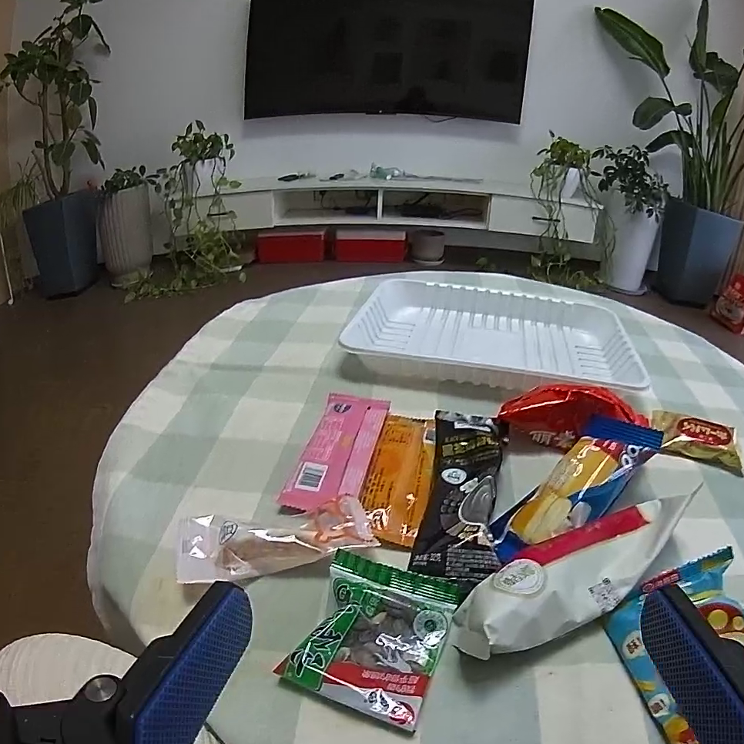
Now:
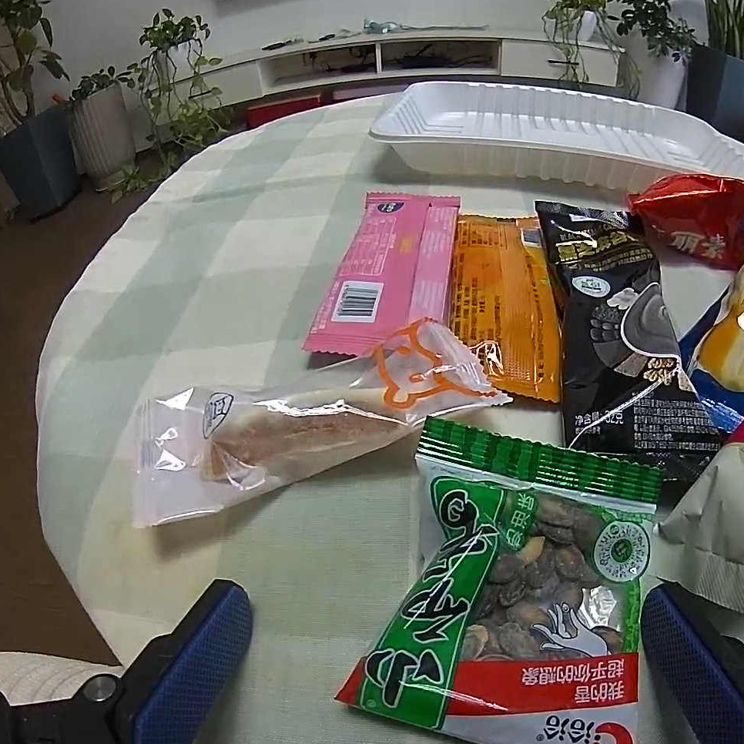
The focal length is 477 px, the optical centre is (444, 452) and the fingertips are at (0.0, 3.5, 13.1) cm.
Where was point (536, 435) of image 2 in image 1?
[393, 563]
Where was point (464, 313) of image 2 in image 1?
[370, 491]
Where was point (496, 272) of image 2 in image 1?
[397, 464]
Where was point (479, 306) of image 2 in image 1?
[380, 487]
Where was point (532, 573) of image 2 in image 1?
[378, 629]
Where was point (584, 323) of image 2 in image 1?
[439, 501]
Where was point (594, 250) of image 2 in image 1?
[465, 449]
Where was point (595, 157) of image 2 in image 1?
[494, 371]
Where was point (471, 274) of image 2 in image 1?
[381, 465]
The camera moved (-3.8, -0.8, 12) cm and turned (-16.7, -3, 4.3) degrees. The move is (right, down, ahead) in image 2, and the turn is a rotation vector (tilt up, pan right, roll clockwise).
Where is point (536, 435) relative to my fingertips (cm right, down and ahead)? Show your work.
In image 1: (393, 563)
Lens distortion: small
Without the rotation = (393, 563) rotated by (16.7, 3, -4.3) degrees = (422, 424)
Disparity in x = 422 - 536 = -114 px
Pixels from centre = 422 - 444 = -22 px
Depth = (focal length * move right - pixels from centre * move ahead) / disparity = (477 * (-3.8) - (-22) * 12) / (-114) = (-1812.6 - (-264)) / (-114) = -1548.6 / (-114) = 13.6 cm
Right of the camera = (x - centre x) * depth / focal length = (536 - 444) * 13.6 / 477 = 2.6 cm
Down from the camera = (y - centre y) * depth / focal length = (435 - 452) * 13.6 / 477 = -0.5 cm
Offset = (right, down, depth) - fingertips = (2.6, -0.5, 13.6) - (0.0, 3.5, 13.1) = (2.6, -4.0, 0.5) cm
Would the fingertips close on that exact spot? no
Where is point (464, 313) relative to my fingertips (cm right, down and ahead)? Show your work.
In image 1: (370, 491)
Lens distortion: small
Without the rotation = (370, 491) rotated by (16.7, 3, -4.3) degrees = (392, 355)
Disparity in x = 392 - 464 = -72 px
Pixels from centre = 392 - 444 = -52 px
Depth = (focal length * move right - pixels from centre * move ahead) / disparity = (477 * (-3.8) - (-52) * 12) / (-72) = (-1812.6 - (-624)) / (-72) = -1188.6 / (-72) = 16.5 cm
Right of the camera ~ 0.7 cm
Down from the camera ~ -5.0 cm
Offset = (right, down, depth) - fingertips = (0.7, -5.0, 16.5) - (0.0, 3.5, 13.1) = (0.7, -8.5, 3.4) cm
Would the fingertips close on that exact spot? no
